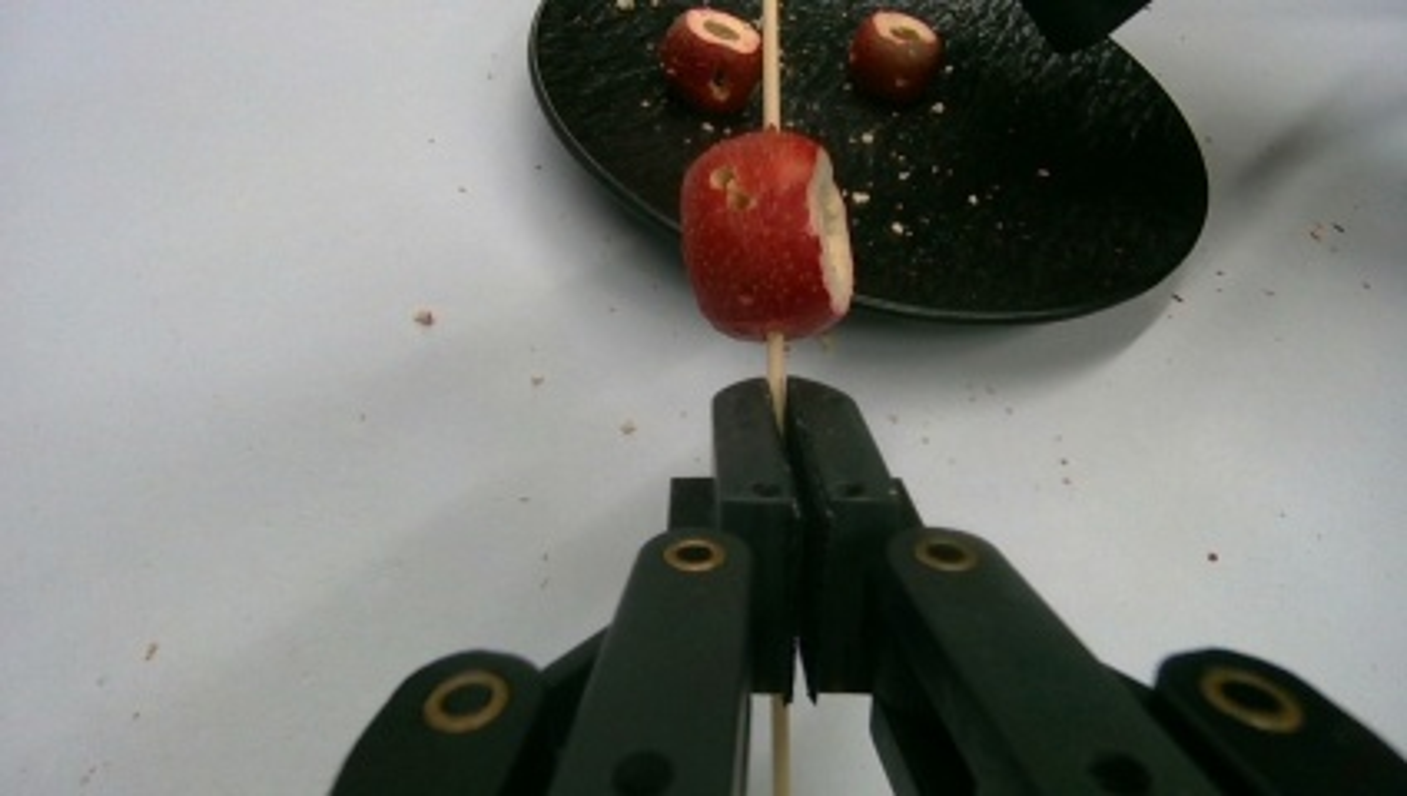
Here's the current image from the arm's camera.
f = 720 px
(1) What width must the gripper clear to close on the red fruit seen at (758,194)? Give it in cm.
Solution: 1.9 centimetres
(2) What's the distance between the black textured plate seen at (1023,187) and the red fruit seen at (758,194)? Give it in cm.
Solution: 16.8 centimetres
